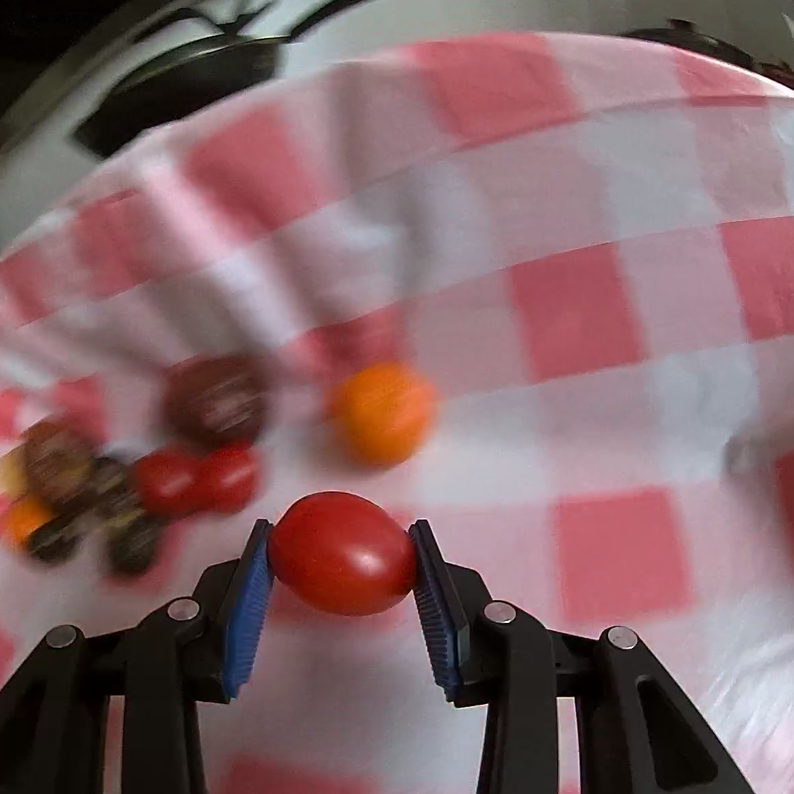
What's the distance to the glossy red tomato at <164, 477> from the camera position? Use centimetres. 19.7 centimetres.
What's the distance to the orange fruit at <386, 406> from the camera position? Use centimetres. 17.3 centimetres.
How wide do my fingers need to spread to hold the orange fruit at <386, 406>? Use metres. 0.046 metres.
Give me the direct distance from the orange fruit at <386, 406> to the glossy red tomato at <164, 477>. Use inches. 4.6 inches.
